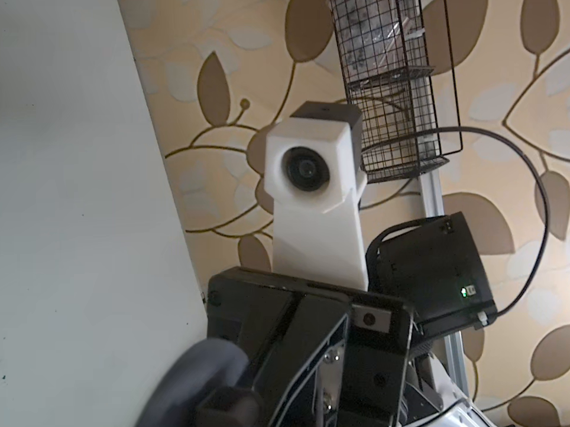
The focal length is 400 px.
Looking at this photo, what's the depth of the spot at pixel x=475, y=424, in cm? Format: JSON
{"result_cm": 32.8}
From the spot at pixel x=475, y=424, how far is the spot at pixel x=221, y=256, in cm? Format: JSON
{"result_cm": 52.5}
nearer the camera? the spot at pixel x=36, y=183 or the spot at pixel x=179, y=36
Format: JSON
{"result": "spot at pixel x=36, y=183"}
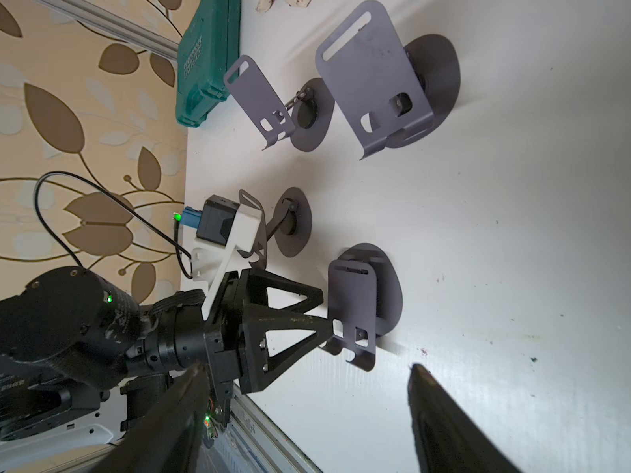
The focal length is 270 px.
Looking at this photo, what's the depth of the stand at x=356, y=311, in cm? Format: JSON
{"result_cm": 24.7}
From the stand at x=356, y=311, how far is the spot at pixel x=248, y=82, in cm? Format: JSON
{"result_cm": 23.8}
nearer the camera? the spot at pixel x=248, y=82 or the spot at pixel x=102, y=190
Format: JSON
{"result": "spot at pixel x=248, y=82"}
